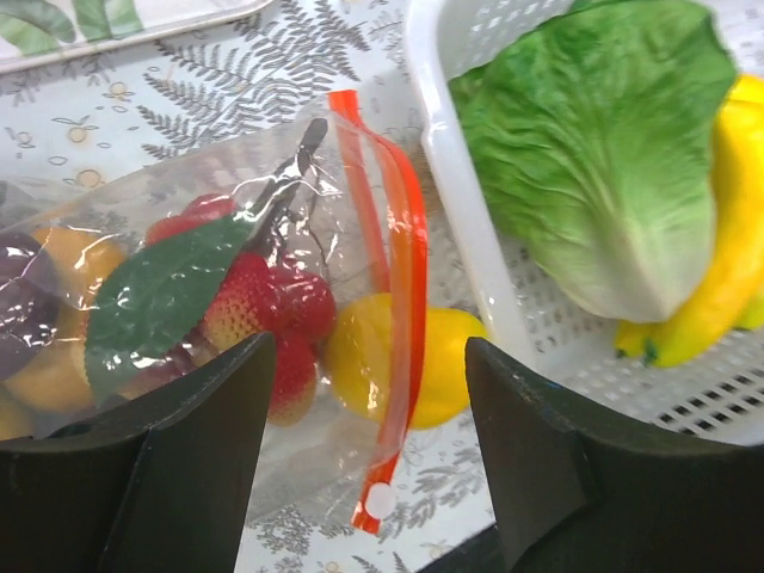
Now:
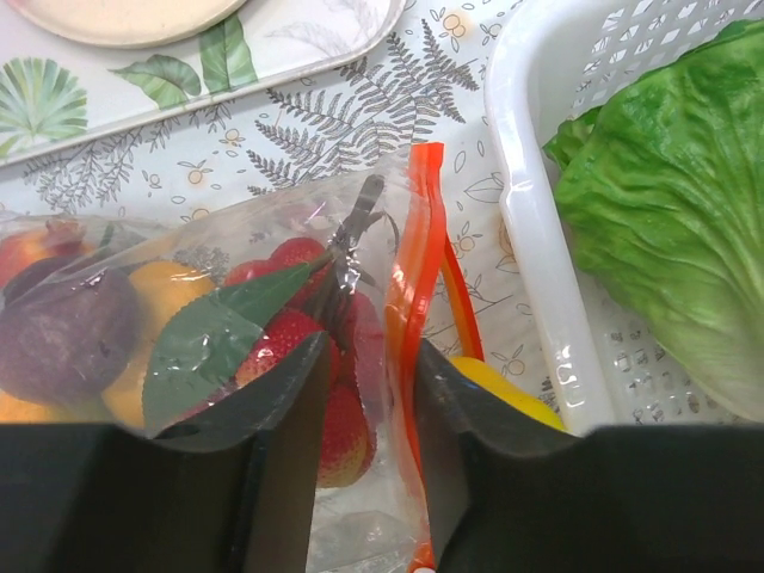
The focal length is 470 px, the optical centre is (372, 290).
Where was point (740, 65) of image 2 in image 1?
[589, 30]
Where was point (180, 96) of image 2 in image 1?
[49, 42]
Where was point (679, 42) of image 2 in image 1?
[537, 14]
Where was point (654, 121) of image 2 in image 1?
[530, 74]
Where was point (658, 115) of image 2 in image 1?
[533, 69]
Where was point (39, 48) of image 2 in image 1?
out of view
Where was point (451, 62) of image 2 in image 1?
[343, 23]
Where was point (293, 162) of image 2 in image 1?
[191, 119]
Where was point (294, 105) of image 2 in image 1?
[187, 59]
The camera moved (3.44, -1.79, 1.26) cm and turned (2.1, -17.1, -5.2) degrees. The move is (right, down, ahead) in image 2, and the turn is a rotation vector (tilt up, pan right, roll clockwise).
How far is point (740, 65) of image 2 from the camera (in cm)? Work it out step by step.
In image 1: (589, 30)
Lens distortion: small
Without the rotation = (589, 30) rotated by (-2.1, 17.1, 5.2) degrees = (815, 29)
Disparity in x = 815 − 740 = 75 px
Pixels from centre = 815 − 372 = 443 px
Depth = (focal length × move right − pixels from centre × move ahead) ÷ disparity = (470 × 3.44 − 443 × 1.26) ÷ 75 = (1616.8 − 558.18) ÷ 75 = 1058.62 ÷ 75 = 14.1 cm
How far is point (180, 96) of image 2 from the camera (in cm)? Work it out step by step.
In image 1: (49, 42)
Lens distortion: small
Without the rotation = (49, 42) rotated by (-2.1, 17.1, 5.2) degrees = (247, 76)
Disparity in x = 247 − 180 = 67 px
Pixels from centre = 247 − 372 = -125 px
Depth = (focal length × move right − pixels from centre × move ahead) ÷ disparity = (470 × 3.44 − (-125) × 1.26) ÷ 67 = (1616.8 − (-157.5)) ÷ 67 = 1774.3 ÷ 67 = 26.5 cm
